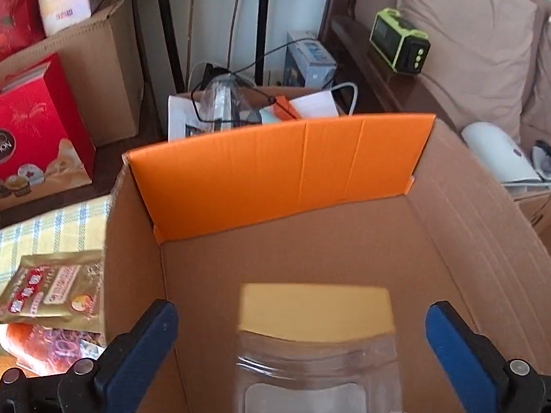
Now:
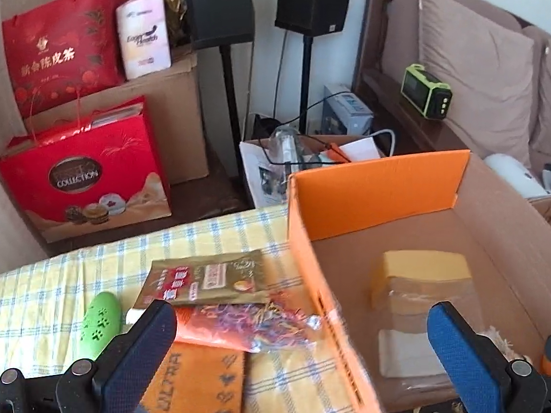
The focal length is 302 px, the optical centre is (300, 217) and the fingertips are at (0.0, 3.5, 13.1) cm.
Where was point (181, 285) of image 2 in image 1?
[30, 293]
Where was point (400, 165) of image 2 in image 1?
[328, 133]
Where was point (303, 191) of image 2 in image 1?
[146, 174]
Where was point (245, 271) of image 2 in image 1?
[95, 279]
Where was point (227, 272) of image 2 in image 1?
[74, 281]
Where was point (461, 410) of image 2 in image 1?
out of view
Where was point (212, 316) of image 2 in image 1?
[45, 342]
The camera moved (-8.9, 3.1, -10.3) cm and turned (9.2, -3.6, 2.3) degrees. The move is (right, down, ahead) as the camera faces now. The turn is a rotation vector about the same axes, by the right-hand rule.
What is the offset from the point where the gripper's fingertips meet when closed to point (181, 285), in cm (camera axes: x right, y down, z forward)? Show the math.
Same point in image 1: (30, 293)
Lens distortion: too large to triangulate
Depth by eye ~ 26.4 cm
Right of the camera ~ -11.3 cm
Down from the camera ~ 6.4 cm
Offset = (right, down, depth) - fingertips = (-11.3, 6.4, 26.4) - (0.0, 3.5, 13.1) = (-11.3, 2.9, 13.3) cm
If I closed now, would that point be between the fingertips? no
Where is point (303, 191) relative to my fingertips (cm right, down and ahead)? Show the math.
Same point in image 1: (146, 174)
Lens distortion: too large to triangulate
Depth by eye ~ 28.5 cm
Right of the camera = (x - centre x) * depth / focal length = (303 - 300) * 28.5 / 302 = 0.3 cm
Down from the camera = (y - centre y) * depth / focal length = (191 - 217) * 28.5 / 302 = -2.5 cm
Offset = (right, down, depth) - fingertips = (0.3, -2.5, 28.5) - (0.0, 3.5, 13.1) = (0.3, -6.0, 15.4) cm
If I closed now, would that point be between the fingertips? no
